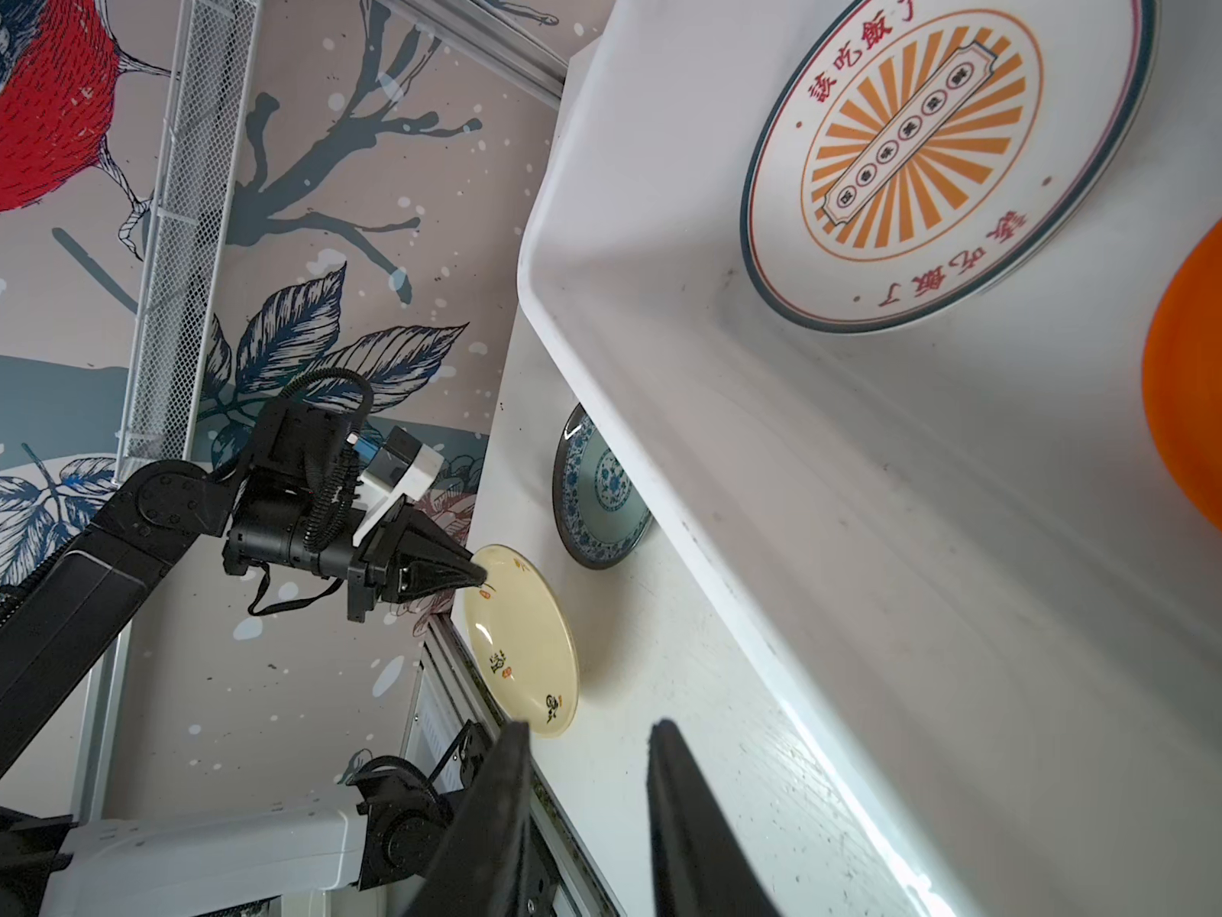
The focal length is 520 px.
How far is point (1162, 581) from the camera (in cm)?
18.3
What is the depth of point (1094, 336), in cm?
20.6
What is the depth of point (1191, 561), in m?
0.178
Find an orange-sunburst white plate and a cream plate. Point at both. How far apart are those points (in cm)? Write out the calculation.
Orange-sunburst white plate: pixel (954, 112), depth: about 24.4 cm
Cream plate: pixel (522, 641), depth: about 44.6 cm
Difference across the image: about 38.2 cm
Depth difference = 44.6 - 24.4 = 20.2 cm
Straight-line distance = sqrt(difference across the image^2 + depth difference^2) = sqrt(38.2^2 + 20.2^2) = 43.2 cm
